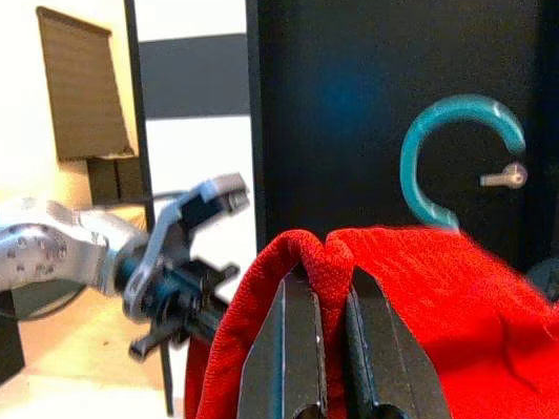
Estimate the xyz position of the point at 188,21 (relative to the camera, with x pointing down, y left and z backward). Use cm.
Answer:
(-50.3, 24.2, -114.2)

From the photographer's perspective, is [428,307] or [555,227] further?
[555,227]

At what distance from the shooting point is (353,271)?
0.090 metres

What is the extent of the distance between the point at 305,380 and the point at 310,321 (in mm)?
13

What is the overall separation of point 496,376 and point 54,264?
1.030 ft

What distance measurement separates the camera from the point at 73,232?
32.4 centimetres

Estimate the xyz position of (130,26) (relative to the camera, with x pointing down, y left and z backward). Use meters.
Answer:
(-0.502, 0.408, -1.176)

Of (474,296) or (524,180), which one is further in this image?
(524,180)

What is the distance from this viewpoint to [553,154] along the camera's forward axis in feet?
3.398

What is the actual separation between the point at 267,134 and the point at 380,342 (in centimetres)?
116.9

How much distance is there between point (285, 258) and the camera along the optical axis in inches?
3.90

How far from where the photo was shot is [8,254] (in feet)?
1.040

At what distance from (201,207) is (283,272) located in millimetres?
186

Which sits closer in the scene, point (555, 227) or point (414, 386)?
point (414, 386)

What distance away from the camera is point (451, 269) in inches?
5.11

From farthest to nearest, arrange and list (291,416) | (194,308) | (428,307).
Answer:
(194,308), (428,307), (291,416)

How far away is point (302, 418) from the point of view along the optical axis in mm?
62

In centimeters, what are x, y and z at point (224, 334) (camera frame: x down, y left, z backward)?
(3.2, 1.4, -10.8)

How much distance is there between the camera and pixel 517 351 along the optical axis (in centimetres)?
11.3

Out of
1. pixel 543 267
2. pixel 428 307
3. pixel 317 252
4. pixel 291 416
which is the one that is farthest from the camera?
pixel 543 267

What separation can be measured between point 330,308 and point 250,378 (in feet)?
0.073

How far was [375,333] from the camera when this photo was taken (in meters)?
0.075

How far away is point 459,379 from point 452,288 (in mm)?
26
